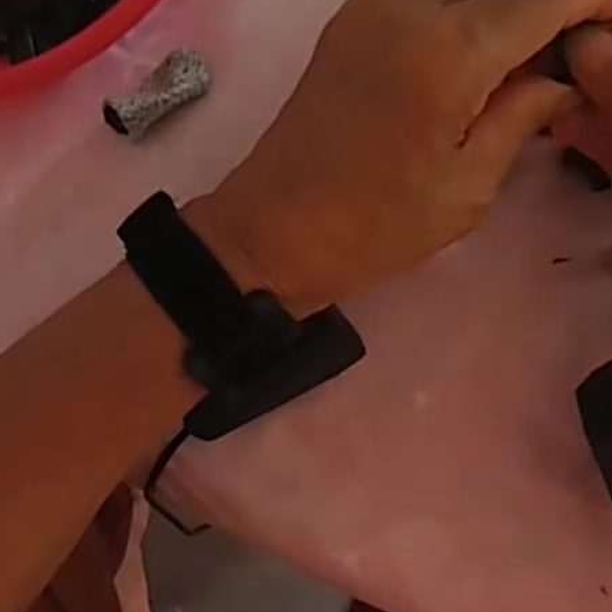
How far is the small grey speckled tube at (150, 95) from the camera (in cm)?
34.3
